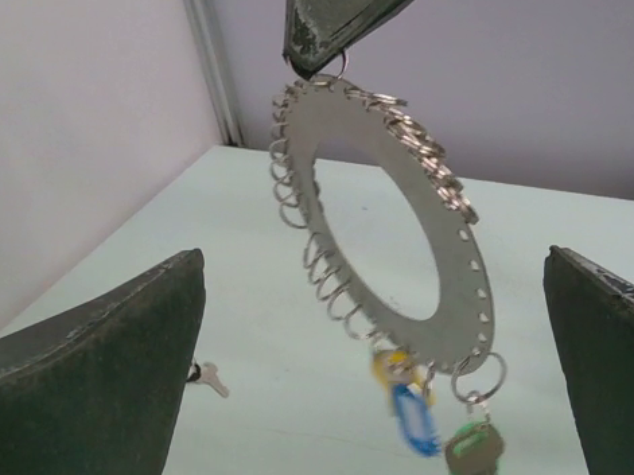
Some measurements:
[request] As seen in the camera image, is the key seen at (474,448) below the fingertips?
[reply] yes
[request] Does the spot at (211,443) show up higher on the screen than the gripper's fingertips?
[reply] no
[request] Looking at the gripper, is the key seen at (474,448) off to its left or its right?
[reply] right
